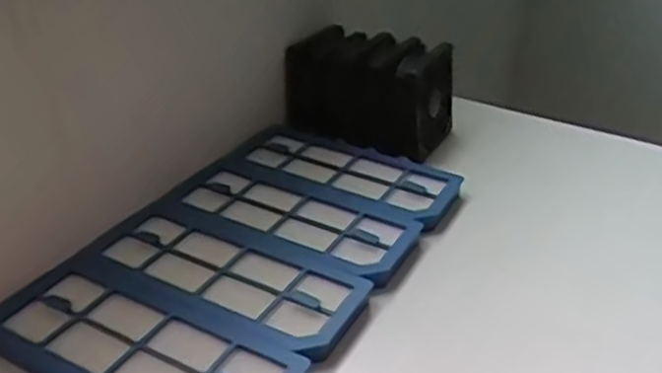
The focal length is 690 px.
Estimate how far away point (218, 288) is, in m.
0.50
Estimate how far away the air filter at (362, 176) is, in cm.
64.4
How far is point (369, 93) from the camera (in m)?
0.69
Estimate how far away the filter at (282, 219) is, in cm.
57.4
